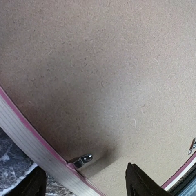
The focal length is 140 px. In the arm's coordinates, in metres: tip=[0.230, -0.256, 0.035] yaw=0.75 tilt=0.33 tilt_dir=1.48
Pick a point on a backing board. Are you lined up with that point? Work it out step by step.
Backing board: at (119, 81)
Going straight down, the gripper lands at: (81, 161)
Offset right in the picture ≈ 0.030 m
Offset up in the picture ≈ 0.063 m
Picture right, in the arm's axes = (cos(yaw), sin(yaw)) = (cos(0.75), sin(0.75)) = (0.732, 0.682)
Picture up, in the arm's axes = (-sin(yaw), cos(yaw)) = (-0.682, 0.732)
Move = offset right · picture right + offset up · picture up = 0.030 · (0.732, 0.682) + 0.063 · (-0.682, 0.732) = (-0.021, 0.067) m
Target = tip + move = (0.230, -0.256) + (-0.021, 0.067) = (0.209, -0.189) m
Length of the move = √((-0.021)² + 0.067²) = 0.070 m
Lined up (within 0.02 m)? 0.070 ≥ 0.02, so no
